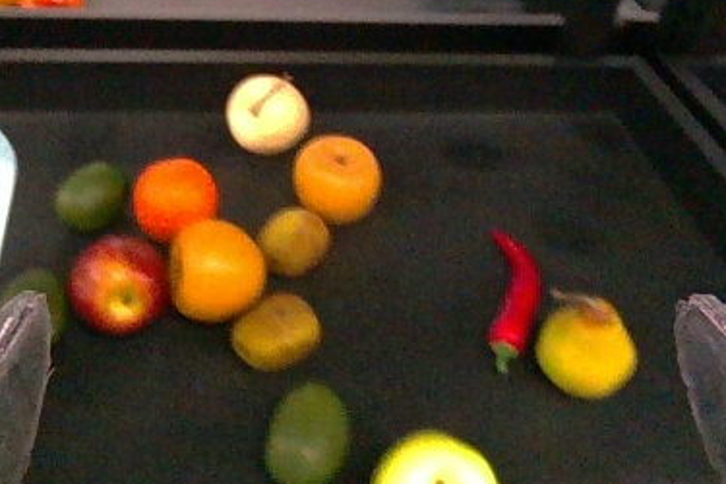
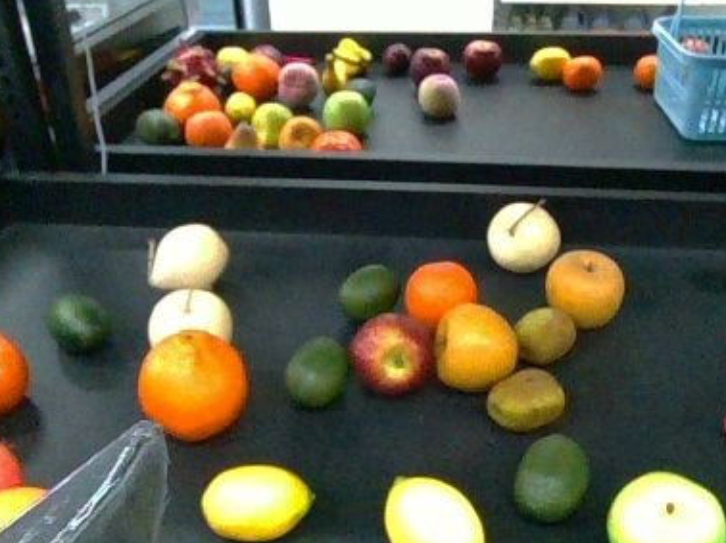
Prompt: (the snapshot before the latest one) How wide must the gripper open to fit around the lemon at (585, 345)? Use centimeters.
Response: 8.0

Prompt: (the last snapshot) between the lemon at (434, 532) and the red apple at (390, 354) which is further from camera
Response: red apple

